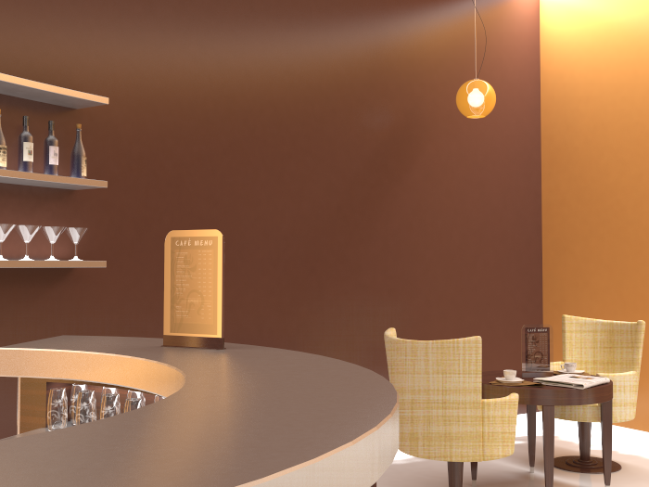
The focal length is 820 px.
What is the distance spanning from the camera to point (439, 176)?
6.68 m

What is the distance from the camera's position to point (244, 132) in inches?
216

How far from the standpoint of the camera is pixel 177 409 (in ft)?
5.48

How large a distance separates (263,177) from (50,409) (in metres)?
3.03

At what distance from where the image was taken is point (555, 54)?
284 inches

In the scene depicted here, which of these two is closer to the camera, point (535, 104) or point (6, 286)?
point (6, 286)

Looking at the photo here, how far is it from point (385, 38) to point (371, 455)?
531 centimetres

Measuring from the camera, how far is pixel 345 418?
1572 mm

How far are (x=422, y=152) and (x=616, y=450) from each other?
270 cm

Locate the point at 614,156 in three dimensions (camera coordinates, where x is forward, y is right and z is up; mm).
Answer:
(6662, 2356, 709)

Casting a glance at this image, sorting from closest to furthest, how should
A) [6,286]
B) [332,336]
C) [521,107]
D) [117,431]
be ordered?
1. [117,431]
2. [6,286]
3. [332,336]
4. [521,107]

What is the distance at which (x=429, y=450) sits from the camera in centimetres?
442

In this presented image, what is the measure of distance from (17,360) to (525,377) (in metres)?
3.32

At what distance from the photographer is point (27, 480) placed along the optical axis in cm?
112

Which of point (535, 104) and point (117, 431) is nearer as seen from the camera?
point (117, 431)

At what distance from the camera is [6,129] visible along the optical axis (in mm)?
4130

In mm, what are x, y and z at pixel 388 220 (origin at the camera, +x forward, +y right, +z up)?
(6350, 491, 180)

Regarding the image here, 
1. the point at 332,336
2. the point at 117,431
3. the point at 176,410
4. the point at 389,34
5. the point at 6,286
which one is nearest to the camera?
the point at 117,431

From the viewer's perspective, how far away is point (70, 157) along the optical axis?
4.33m

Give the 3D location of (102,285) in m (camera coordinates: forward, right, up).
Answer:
(4.64, -1.25, -0.23)

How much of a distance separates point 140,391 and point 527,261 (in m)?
5.14

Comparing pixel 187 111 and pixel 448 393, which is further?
pixel 187 111

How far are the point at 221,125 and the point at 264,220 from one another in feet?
2.33
